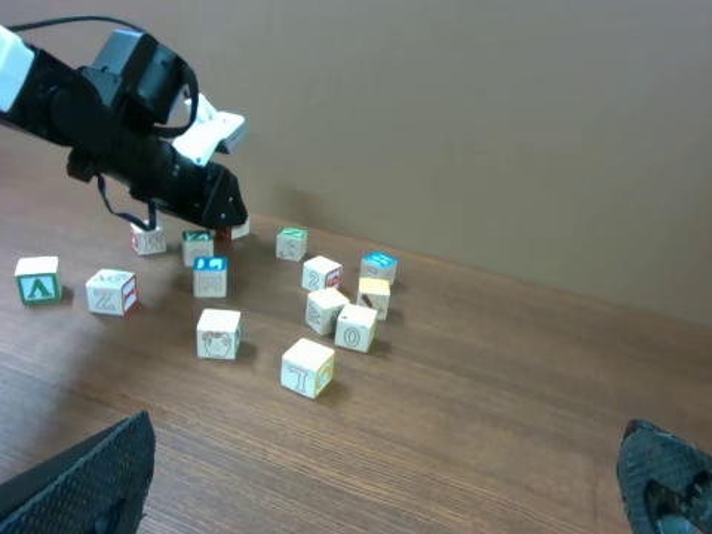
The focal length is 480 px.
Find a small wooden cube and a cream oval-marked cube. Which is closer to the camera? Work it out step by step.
Small wooden cube: at (37, 269), depth: about 41.9 cm
Cream oval-marked cube: at (304, 373), depth: about 35.8 cm
Compare the depths: 35.8 < 41.9
Closer to the camera: cream oval-marked cube
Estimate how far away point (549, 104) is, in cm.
53.4
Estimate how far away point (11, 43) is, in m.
0.31
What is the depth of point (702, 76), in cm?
48.5
